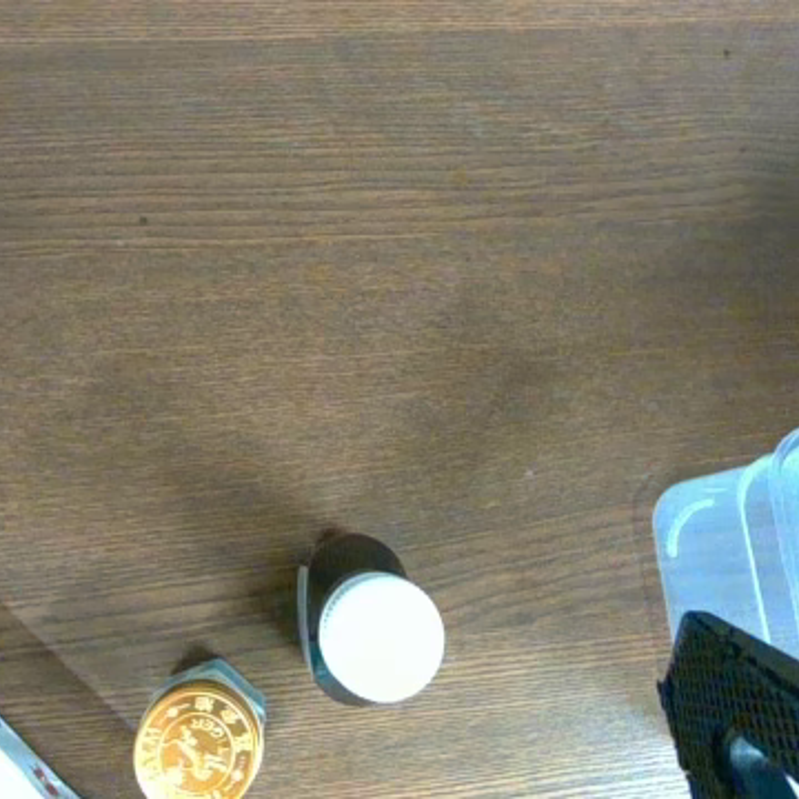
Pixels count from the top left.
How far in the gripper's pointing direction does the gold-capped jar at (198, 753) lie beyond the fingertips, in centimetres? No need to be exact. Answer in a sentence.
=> In the pointing direction, the distance still to close between the jaws and the gold-capped jar at (198, 753) is 8 centimetres.
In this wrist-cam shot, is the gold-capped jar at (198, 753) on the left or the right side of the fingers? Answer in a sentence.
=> Compared with the jaws, the gold-capped jar at (198, 753) is off to the left.
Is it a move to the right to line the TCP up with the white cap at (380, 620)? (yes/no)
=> Yes.
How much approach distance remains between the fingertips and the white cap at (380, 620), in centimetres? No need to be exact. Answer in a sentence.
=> The approach-axis offset between the TCP and the white cap at (380, 620) is 6 centimetres.
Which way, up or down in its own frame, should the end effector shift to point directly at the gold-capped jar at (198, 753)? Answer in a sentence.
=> For pointing at the gold-capped jar at (198, 753), the required vertical shift in the gripper's frame is down.
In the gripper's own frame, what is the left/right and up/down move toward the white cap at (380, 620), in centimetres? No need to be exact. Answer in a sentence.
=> To line the gripper up with the white cap at (380, 620) in its own frame, it should move 1 centimetre right and 5 centimetres down.
